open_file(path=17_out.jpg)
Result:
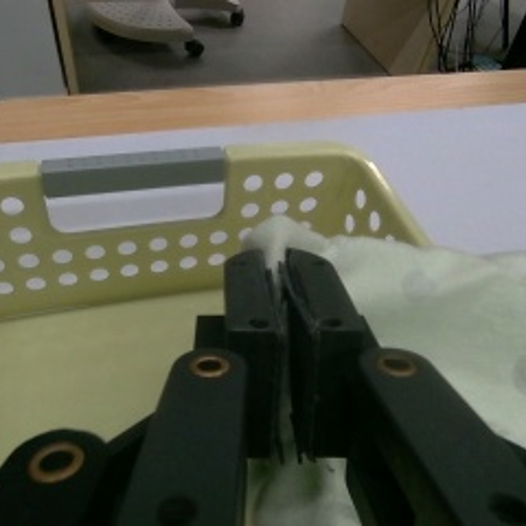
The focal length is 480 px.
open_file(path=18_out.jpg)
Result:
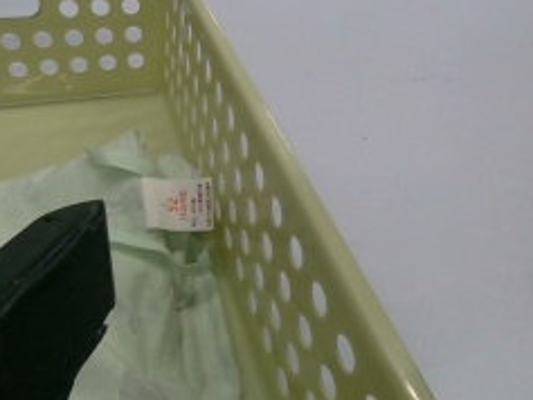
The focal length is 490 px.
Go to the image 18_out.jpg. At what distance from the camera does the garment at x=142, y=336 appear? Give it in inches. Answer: 6.3 inches.
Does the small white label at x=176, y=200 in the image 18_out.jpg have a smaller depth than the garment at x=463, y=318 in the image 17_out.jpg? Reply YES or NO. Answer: NO.
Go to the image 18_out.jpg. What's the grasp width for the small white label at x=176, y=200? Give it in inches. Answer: 1.0 inches.
